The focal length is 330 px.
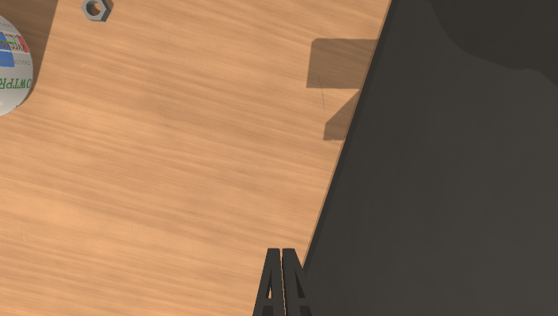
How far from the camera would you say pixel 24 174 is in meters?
0.213

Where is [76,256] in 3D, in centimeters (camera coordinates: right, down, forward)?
(-14.1, 6.8, 22.7)

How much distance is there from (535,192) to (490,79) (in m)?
0.114

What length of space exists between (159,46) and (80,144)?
0.083m

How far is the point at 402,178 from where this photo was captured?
1.298 ft

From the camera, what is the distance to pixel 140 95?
8.10 inches

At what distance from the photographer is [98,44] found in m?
0.198

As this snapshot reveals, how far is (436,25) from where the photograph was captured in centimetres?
41.4

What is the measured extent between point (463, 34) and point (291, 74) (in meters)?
0.245

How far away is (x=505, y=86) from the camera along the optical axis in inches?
10.70

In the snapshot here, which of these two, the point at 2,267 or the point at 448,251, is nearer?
the point at 2,267

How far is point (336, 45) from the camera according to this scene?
0.674 feet

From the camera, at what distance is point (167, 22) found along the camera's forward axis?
0.646ft

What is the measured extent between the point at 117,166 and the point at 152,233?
0.051 metres

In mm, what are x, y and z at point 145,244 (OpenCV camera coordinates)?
(-93, 60, 228)

